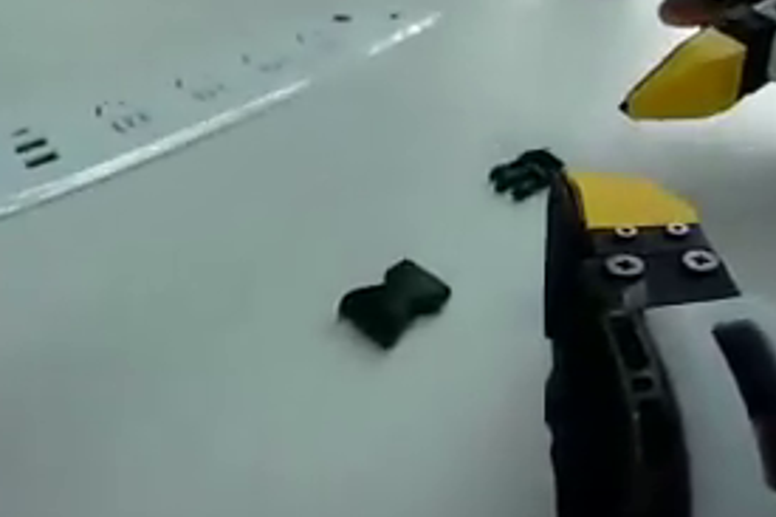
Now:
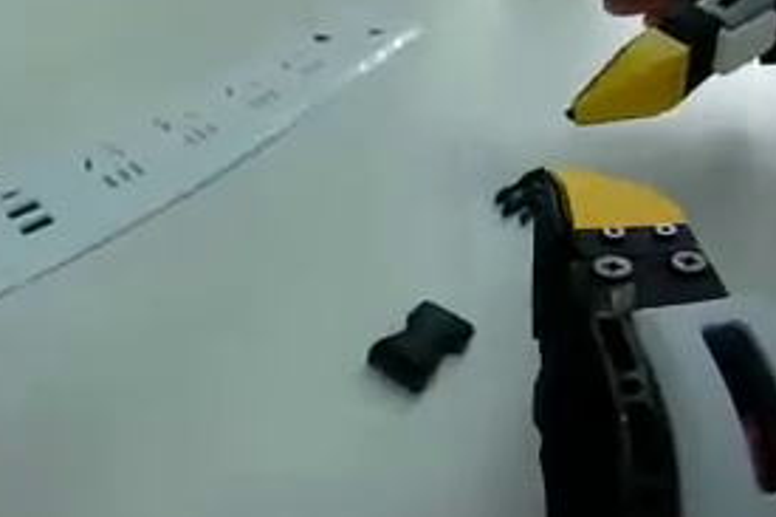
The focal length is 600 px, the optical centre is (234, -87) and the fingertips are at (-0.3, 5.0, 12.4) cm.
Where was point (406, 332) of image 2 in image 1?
[382, 287]
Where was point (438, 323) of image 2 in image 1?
[416, 282]
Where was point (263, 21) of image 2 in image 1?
[285, 2]
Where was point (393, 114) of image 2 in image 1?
[405, 89]
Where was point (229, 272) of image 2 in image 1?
[220, 217]
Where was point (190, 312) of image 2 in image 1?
[176, 250]
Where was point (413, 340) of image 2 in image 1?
[388, 296]
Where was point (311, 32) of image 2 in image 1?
[331, 13]
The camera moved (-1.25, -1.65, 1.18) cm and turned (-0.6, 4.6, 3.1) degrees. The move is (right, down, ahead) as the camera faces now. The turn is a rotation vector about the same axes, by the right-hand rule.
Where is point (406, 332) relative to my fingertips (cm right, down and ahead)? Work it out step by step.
Match in image 1: (382, 287)
Lens distortion: too large to triangulate
Depth by eye ≈ 13.4 cm
Right of the camera ≈ 4.9 cm
Down from the camera ≈ 11.8 cm
Offset = (right, down, depth) - fingertips = (4.9, 11.8, 13.4) - (-0.3, 5.0, 12.4) = (5.2, 6.8, 1.0) cm
Between the fingers? no
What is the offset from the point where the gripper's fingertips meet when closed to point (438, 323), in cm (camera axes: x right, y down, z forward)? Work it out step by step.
Match in image 1: (416, 282)
Lens distortion: too large to triangulate
Depth by eye ≈ 13.5 cm
Right of the camera ≈ 5.9 cm
Down from the camera ≈ 11.8 cm
Offset = (right, down, depth) - fingertips = (5.9, 11.8, 13.5) - (-0.3, 5.0, 12.4) = (6.2, 6.8, 1.1) cm
Between the fingers? no
